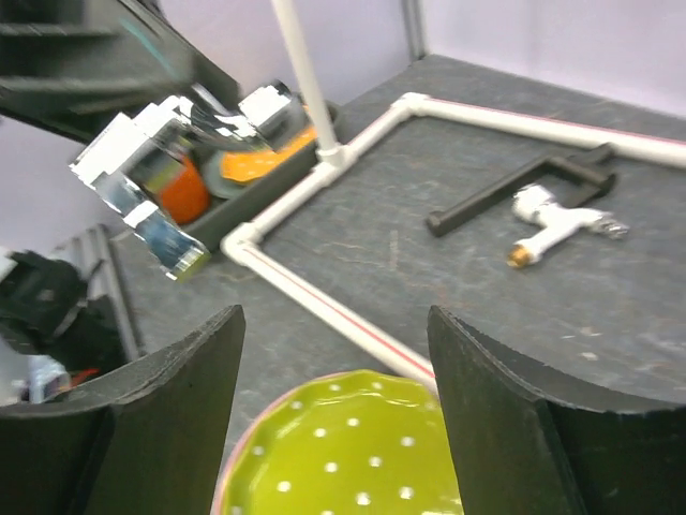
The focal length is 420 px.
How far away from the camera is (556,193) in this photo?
0.486 meters

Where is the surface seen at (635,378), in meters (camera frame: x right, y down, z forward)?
(0.236, 0.096, 0.332)

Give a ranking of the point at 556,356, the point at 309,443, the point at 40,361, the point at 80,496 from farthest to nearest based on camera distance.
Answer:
the point at 40,361 > the point at 556,356 > the point at 309,443 > the point at 80,496

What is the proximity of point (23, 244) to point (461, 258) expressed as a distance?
0.709 meters

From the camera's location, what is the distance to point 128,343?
501 millimetres

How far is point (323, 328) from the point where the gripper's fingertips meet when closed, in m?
0.307

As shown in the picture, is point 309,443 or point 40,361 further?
point 40,361

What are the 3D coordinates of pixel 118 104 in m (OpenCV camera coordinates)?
(-0.083, -0.057, 0.154)

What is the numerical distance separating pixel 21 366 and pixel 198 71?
567mm

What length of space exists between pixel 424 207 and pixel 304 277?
177 mm

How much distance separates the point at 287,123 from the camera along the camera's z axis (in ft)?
0.481

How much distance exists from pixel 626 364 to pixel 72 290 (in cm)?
53.2

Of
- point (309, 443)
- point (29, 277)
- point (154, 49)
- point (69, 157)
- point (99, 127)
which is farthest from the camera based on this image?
point (69, 157)

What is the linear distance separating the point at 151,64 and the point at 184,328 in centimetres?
41.0

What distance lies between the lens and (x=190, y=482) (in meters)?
0.099

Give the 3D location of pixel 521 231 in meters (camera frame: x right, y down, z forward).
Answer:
(0.201, -0.030, 0.466)

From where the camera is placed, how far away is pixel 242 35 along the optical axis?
2.344 feet

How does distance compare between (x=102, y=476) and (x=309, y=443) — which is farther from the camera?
(x=309, y=443)

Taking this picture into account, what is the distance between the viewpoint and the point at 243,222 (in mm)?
581

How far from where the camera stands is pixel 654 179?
462 mm

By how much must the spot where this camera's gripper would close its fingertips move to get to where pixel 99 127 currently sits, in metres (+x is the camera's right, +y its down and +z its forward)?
(-0.110, -0.081, 0.042)

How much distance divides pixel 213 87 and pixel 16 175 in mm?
667

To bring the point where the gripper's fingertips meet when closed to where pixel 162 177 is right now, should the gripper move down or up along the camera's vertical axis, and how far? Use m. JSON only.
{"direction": "up", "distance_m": 0.052}

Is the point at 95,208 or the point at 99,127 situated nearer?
the point at 99,127

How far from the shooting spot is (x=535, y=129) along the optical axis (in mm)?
556

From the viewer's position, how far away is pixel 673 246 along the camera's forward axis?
0.401m

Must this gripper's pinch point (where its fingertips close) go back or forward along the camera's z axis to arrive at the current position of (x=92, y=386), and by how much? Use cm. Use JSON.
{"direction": "back", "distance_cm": 6.7}
